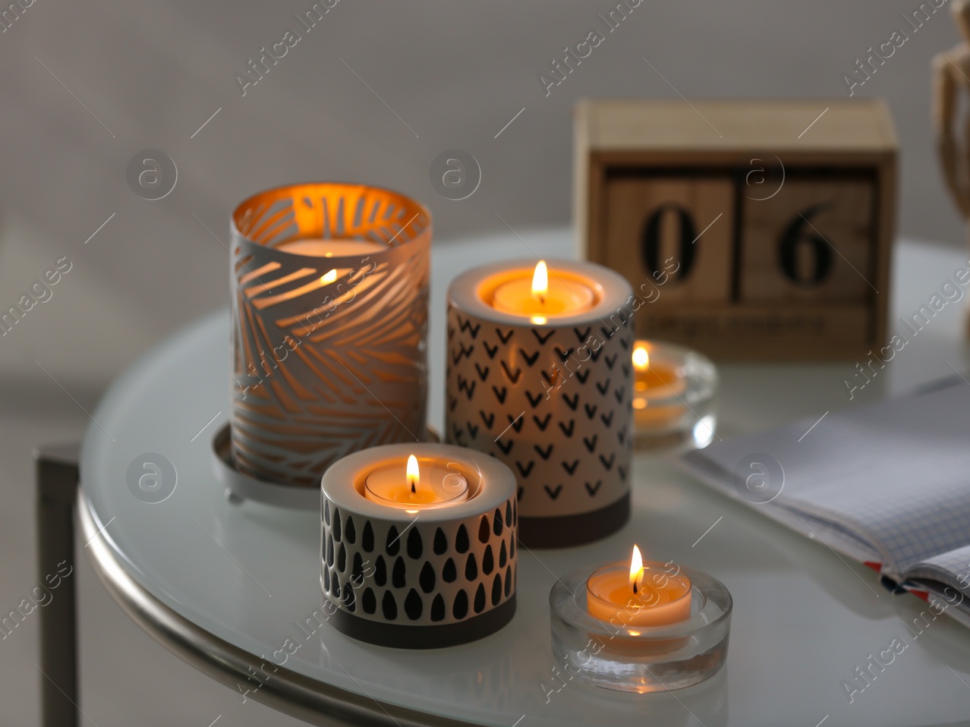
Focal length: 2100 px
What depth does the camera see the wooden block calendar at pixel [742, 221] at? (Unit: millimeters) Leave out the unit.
975
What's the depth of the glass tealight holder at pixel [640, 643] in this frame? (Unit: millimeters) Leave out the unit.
713
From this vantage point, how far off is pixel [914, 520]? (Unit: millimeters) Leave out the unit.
794
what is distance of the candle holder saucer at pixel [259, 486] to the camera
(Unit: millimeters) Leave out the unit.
807
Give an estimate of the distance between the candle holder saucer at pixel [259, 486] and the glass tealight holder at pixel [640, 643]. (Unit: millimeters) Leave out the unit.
178
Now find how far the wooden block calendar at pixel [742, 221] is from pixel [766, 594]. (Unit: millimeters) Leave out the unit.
242
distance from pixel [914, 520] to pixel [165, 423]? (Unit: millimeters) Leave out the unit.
322
